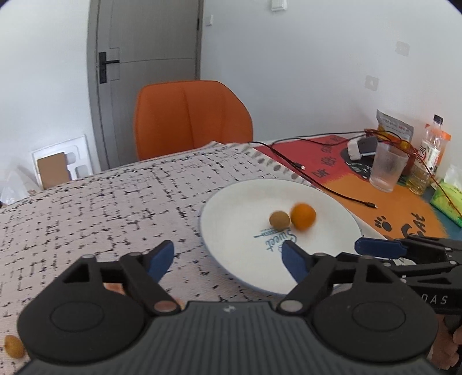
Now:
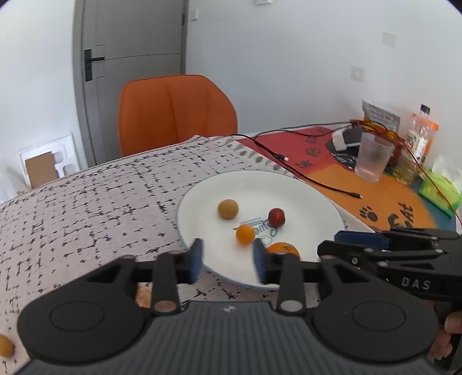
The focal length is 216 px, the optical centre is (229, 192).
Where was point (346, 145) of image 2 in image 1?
[360, 154]
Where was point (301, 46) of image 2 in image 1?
[316, 54]
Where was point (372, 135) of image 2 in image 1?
[386, 145]
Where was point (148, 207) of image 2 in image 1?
[168, 212]
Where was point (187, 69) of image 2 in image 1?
[202, 75]
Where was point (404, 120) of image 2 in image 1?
[417, 130]
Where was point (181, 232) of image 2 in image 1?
[204, 239]
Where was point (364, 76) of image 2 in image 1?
[378, 86]
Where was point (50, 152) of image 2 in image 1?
[62, 152]
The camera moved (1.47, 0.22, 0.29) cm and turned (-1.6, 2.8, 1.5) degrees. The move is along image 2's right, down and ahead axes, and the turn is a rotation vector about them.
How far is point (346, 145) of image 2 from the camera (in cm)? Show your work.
Match in image 1: (360, 154)
Lens distortion: too large to triangulate
Estimated depth ≈ 55.6 cm
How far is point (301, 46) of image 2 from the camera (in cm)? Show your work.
Match in image 1: (316, 54)
Lens distortion: too large to triangulate
Estimated depth ≈ 73.6 cm
